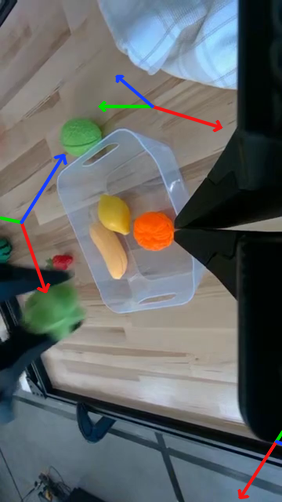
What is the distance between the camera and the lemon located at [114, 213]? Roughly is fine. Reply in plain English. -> I'd say 36 cm.
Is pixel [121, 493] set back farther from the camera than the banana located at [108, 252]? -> yes
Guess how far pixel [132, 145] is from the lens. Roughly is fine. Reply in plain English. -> Roughly 34 cm.
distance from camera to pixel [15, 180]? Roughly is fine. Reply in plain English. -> 50 cm or so.
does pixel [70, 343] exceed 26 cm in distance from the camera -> yes
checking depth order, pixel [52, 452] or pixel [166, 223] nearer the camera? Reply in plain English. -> Pixel [166, 223] sits closer.
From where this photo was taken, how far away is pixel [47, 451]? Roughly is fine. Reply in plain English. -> I'd estimate 302 cm.
